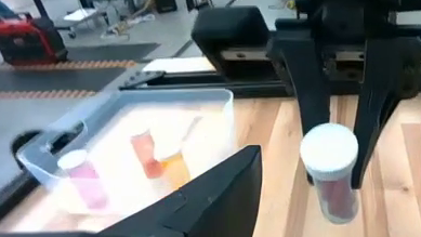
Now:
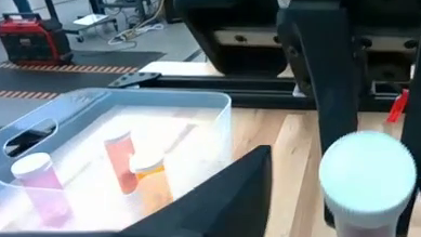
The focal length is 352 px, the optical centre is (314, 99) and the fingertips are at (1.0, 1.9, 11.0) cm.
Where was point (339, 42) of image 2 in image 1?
[311, 61]
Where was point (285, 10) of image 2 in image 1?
[273, 39]
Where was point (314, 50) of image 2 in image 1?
[294, 67]
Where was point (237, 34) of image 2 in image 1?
[238, 52]
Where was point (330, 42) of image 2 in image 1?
[305, 66]
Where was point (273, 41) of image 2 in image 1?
[264, 57]
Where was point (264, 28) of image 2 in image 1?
[258, 48]
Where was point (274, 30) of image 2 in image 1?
[265, 50]
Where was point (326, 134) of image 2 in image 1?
[306, 125]
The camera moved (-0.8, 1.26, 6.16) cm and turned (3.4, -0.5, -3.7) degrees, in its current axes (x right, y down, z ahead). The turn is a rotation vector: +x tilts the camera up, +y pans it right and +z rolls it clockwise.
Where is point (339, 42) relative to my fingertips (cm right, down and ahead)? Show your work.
Same point in image 1: (311, 61)
Lens distortion: small
With the camera's turn undone = (311, 61) rotated by (-3.4, 0.5, 3.7) degrees = (316, 82)
Disparity in y = 82 - 42 = 40 px
Pixels from centre = 82 - 99 = -17 px
Depth = (focal length · move down - pixels from centre · move ahead) / disparity = (352 · 1.26 - (-17) · 6.16) / 40 = (443.52 - (-104.72)) / 40 = 548.24 / 40 = 13.7 cm
Right of the camera = (x - centre x) · depth / focal length = (339 - 314) · 13.7 / 352 = 1.0 cm
Down from the camera = (y - centre y) · depth / focal length = (42 - 99) · 13.7 / 352 = -2.2 cm
Offset = (right, down, depth) - fingertips = (1.0, -2.2, 13.7) - (1.0, 1.9, 11.0) = (0.0, -4.1, 2.7) cm
Between the fingers? no
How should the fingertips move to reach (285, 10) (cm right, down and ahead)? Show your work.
Same point in image 1: (273, 39)
Lens distortion: small
With the camera's turn undone = (273, 39) rotated by (-3.4, 0.5, 3.7) degrees = (280, 58)
Disparity in y = 58 - 10 = 48 px
Pixels from centre = 58 - 99 = -41 px
Depth = (focal length · move down - pixels from centre · move ahead) / disparity = (352 · 1.26 - (-41) · 6.16) / 48 = (443.52 - (-252.56)) / 48 = 696.08 / 48 = 14.5 cm
Right of the camera = (x - centre x) · depth / focal length = (285 - 314) · 14.5 / 352 = -1.2 cm
Down from the camera = (y - centre y) · depth / focal length = (10 - 99) · 14.5 / 352 = -3.7 cm
Offset = (right, down, depth) - fingertips = (-1.2, -3.7, 14.5) - (1.0, 1.9, 11.0) = (-2.2, -5.6, 3.5) cm
Between the fingers? no
